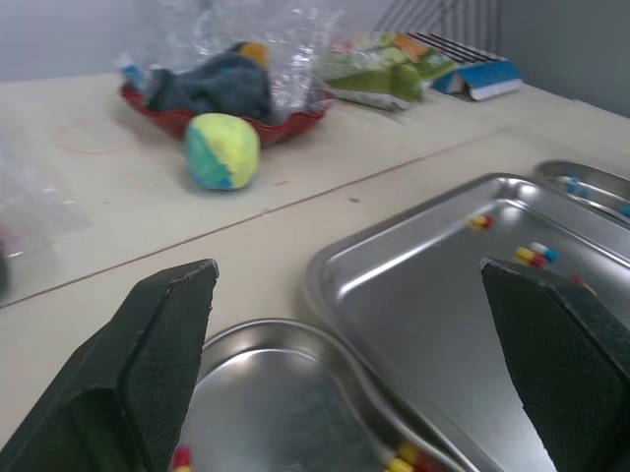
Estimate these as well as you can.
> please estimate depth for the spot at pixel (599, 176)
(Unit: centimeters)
45.2 cm
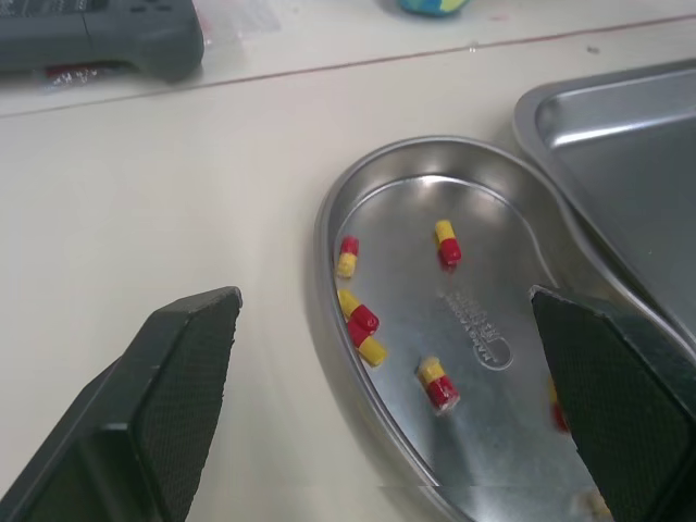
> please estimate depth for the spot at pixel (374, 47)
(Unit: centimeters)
29.1 cm
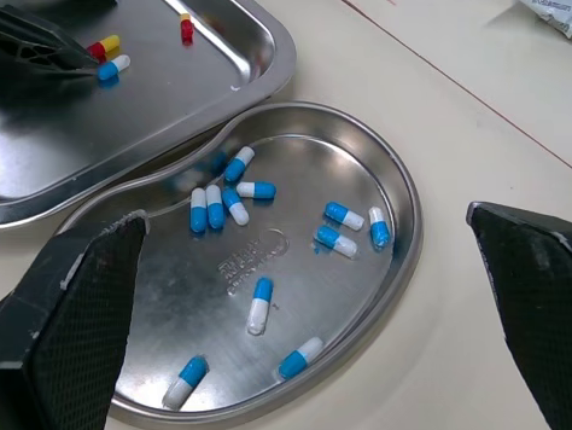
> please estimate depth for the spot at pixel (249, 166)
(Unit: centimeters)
24.0 cm
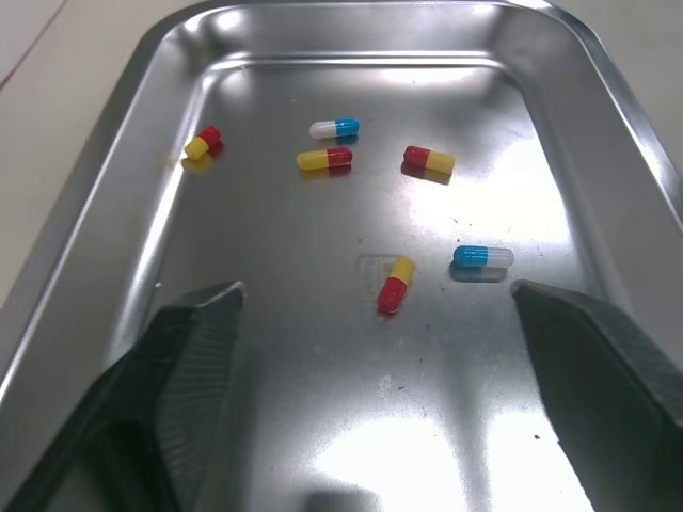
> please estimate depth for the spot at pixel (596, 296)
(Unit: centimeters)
13.7 cm
